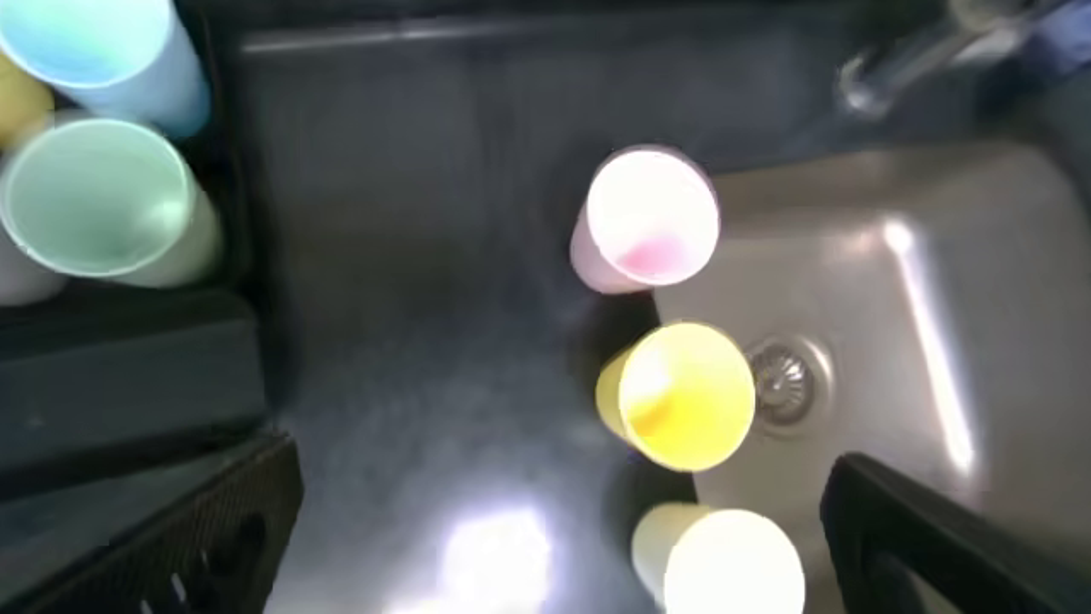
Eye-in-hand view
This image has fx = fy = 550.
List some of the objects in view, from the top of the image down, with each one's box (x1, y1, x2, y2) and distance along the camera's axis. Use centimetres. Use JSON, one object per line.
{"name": "light blue cup", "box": [0, 0, 210, 138], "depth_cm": 27.1}
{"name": "metal faucet", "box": [837, 0, 1067, 119], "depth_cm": 43.1}
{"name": "black plastic tray", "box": [0, 3, 254, 329], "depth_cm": 31.9}
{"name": "light green cup", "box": [0, 118, 222, 288], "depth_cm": 26.9}
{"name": "stainless steel sink", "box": [656, 142, 1091, 614], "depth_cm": 44.3}
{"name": "pink cup", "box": [571, 145, 719, 293], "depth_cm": 35.1}
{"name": "yellow cup", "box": [597, 322, 755, 471], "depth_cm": 34.1}
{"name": "white cup", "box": [631, 503, 805, 614], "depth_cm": 27.7}

